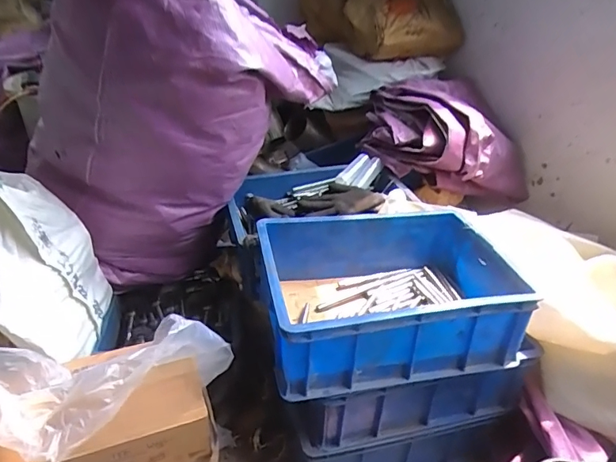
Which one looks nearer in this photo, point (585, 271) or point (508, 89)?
point (585, 271)

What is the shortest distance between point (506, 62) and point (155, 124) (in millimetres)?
922

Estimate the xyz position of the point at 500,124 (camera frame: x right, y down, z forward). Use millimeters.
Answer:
(508, -281, 1251)

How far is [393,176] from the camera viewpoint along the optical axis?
3.632ft

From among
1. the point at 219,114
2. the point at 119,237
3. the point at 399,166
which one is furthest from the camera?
the point at 399,166

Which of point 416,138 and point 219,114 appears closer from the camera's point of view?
point 219,114

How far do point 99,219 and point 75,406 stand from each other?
438 mm

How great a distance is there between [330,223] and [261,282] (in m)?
0.178

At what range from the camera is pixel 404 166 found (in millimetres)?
1105

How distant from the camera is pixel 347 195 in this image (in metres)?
1.056

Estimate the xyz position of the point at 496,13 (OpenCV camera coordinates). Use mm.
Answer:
(492, -568, 1236)

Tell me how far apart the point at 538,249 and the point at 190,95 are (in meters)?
0.662

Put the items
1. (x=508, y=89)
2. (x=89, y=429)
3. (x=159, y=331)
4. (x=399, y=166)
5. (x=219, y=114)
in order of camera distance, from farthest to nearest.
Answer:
(x=508, y=89)
(x=399, y=166)
(x=219, y=114)
(x=159, y=331)
(x=89, y=429)

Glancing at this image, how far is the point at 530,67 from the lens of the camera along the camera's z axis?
1.175 metres

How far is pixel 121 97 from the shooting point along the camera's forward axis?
0.828m

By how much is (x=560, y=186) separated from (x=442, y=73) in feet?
1.546

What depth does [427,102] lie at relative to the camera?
1066 mm

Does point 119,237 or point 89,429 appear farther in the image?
point 119,237

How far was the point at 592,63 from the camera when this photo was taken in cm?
103.4

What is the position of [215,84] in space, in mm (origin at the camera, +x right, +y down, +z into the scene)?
(-143, -228, 738)

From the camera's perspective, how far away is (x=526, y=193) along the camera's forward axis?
1224 millimetres

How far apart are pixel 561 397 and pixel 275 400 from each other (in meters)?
0.502

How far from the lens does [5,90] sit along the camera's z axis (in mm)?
1308
